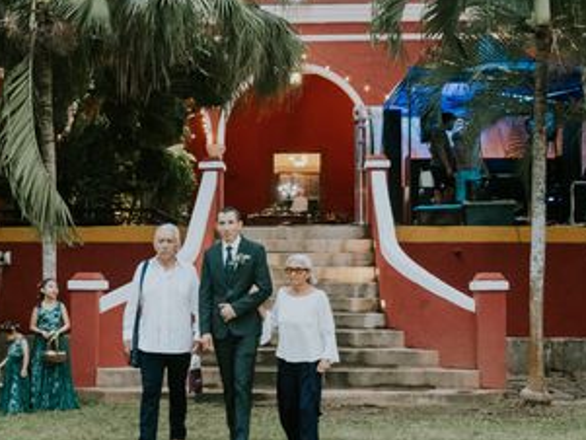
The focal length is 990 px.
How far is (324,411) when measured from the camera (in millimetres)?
8592

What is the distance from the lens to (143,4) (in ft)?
32.6

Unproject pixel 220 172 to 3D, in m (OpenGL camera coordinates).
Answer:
(-0.88, 0.58, -12.07)

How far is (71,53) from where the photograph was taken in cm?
1016

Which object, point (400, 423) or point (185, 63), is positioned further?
point (185, 63)

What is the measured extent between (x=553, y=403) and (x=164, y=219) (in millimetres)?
5592

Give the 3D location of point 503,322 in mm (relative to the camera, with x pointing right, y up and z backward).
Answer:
(2031, -989, -9701)

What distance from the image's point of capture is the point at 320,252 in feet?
40.2

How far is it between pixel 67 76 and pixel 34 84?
1.35 meters

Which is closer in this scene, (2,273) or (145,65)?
(145,65)

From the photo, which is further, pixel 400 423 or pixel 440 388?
pixel 440 388

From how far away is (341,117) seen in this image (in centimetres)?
1952

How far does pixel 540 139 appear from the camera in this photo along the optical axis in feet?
30.8

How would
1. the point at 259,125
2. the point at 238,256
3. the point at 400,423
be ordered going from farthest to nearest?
1. the point at 259,125
2. the point at 400,423
3. the point at 238,256

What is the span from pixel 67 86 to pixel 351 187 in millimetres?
9255

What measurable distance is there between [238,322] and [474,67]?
5648 mm

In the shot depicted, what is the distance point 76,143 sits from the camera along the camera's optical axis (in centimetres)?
1255

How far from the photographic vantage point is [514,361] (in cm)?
1217

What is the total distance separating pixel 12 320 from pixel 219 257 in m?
7.16

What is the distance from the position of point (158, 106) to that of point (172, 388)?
21.7 ft

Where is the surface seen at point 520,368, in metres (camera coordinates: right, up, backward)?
(2.72, -1.78, -12.02)

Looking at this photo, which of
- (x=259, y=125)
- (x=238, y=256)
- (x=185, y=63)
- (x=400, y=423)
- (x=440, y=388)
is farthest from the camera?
(x=259, y=125)

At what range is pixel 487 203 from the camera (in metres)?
12.5
